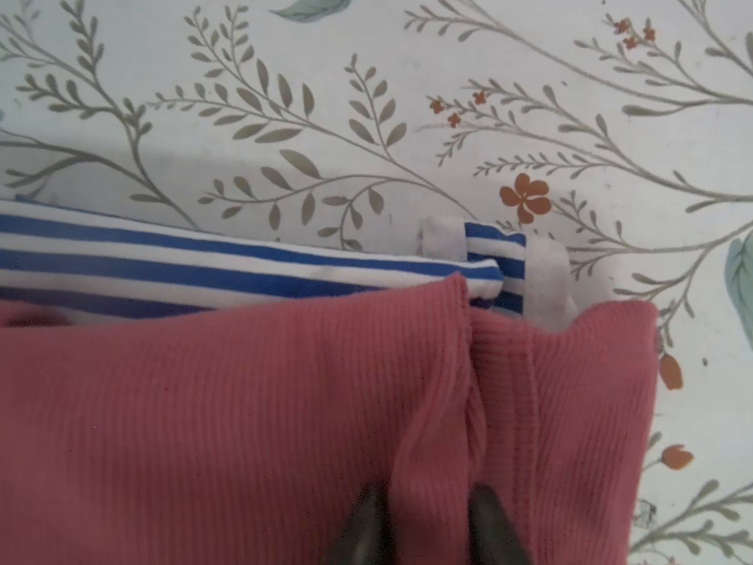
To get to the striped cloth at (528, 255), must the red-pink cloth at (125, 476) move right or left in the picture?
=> right
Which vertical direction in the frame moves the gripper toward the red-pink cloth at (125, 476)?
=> up
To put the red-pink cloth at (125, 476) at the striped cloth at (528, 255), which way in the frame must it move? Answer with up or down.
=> up
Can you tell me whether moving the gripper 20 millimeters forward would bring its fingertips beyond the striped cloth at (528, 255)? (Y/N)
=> N
